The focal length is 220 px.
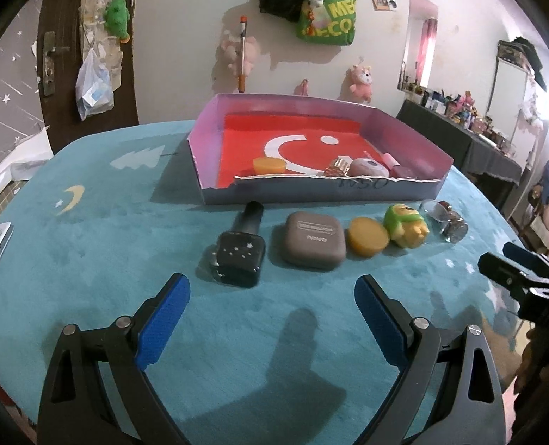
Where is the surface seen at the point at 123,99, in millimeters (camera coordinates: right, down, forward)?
(-848, -692, 858)

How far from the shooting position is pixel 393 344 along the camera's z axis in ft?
0.215

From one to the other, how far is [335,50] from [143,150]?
50.06 inches

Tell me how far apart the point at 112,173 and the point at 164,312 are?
0.847ft

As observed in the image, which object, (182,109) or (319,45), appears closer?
(319,45)

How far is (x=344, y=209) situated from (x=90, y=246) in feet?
0.830

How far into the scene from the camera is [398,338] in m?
0.063

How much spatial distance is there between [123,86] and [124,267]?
4.190ft

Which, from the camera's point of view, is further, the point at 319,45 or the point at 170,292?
the point at 319,45

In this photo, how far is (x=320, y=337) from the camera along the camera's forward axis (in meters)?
0.121

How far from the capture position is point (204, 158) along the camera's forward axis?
0.209m

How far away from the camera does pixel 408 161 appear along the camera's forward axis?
0.980ft

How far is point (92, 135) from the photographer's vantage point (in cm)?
36.0

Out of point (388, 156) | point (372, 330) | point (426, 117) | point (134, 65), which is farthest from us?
point (426, 117)

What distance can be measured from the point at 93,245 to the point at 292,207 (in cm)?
19.7

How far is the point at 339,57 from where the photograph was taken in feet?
3.251

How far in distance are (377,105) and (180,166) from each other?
1483mm

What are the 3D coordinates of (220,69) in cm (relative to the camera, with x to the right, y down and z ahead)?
(-30.5, -87.2, 99.3)

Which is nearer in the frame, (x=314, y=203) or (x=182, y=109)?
(x=314, y=203)

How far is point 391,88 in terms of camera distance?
44.72 inches

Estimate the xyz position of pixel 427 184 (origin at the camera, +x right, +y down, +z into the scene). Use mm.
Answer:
(187, -45, 215)

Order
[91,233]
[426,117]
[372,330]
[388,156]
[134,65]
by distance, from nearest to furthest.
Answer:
1. [372,330]
2. [91,233]
3. [388,156]
4. [134,65]
5. [426,117]

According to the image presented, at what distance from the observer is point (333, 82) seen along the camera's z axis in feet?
3.643
